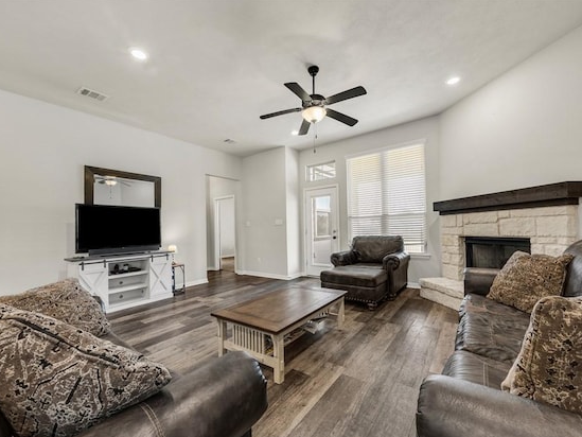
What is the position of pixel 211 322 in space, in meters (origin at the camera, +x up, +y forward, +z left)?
(-1.25, 3.05, 0.95)

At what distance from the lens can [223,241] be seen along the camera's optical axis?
369 inches

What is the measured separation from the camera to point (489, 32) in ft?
7.96

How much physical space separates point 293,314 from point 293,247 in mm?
3627

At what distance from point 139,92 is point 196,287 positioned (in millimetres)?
3360

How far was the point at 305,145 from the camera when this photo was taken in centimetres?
571

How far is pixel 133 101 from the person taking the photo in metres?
3.54

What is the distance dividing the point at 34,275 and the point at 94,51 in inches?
114

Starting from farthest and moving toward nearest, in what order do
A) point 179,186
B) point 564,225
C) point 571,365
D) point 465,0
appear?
point 179,186
point 564,225
point 465,0
point 571,365

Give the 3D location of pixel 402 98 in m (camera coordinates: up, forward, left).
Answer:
(1.71, 3.64, -1.58)

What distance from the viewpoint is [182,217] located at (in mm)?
5076

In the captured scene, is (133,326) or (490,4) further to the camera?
(133,326)

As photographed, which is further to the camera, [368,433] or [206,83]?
[206,83]

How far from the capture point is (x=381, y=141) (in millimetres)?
4876

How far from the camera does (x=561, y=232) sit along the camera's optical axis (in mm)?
2539

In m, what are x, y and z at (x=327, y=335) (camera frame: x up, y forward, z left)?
(-1.21, 2.64, -0.37)

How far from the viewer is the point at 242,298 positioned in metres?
4.10

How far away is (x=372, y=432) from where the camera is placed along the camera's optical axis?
142cm

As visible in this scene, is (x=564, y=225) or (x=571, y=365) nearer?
(x=571, y=365)

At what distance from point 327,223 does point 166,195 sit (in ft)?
10.7

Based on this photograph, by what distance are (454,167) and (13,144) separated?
239 inches

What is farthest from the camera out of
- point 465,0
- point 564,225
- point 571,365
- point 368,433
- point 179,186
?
point 179,186

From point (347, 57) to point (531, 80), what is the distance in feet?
6.83
